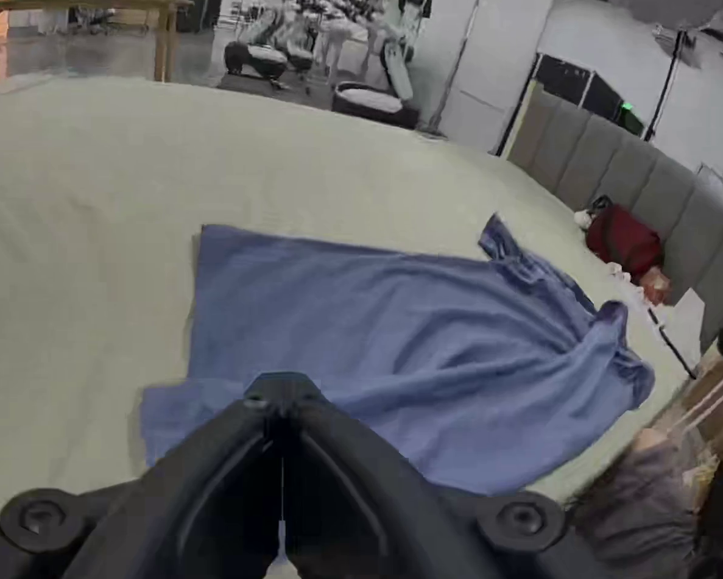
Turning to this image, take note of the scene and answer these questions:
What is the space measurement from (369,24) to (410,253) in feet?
8.161

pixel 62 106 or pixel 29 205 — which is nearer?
pixel 29 205

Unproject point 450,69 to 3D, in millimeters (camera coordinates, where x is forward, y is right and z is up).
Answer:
(3116, 1061, 2238)

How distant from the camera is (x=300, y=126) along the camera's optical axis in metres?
0.794

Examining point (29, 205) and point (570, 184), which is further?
point (570, 184)

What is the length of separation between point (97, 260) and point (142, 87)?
29.99 inches

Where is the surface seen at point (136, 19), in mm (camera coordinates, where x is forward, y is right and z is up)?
(4356, -4322, 5375)

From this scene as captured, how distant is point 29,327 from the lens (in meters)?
0.189

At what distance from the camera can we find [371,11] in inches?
73.96

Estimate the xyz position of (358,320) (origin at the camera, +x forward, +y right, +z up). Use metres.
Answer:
(0.346, -0.002, -0.031)

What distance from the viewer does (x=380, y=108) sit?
2.392 meters

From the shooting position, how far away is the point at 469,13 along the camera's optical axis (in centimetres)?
269.4

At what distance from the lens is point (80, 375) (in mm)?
192

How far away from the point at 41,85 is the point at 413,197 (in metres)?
1.019

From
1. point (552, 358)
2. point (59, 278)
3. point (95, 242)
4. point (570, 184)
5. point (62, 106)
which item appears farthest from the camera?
point (570, 184)

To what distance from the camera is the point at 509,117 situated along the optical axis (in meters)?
2.546

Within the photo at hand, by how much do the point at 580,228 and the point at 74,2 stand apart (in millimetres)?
2335

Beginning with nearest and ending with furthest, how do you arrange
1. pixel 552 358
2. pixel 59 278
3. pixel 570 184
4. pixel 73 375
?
pixel 73 375
pixel 59 278
pixel 552 358
pixel 570 184

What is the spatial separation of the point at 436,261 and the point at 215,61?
455.0 centimetres

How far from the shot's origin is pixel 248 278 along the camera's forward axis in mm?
334

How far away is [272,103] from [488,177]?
71.6 cm

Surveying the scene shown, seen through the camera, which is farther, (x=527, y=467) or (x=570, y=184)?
(x=570, y=184)

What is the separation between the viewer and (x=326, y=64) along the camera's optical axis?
386.9 centimetres
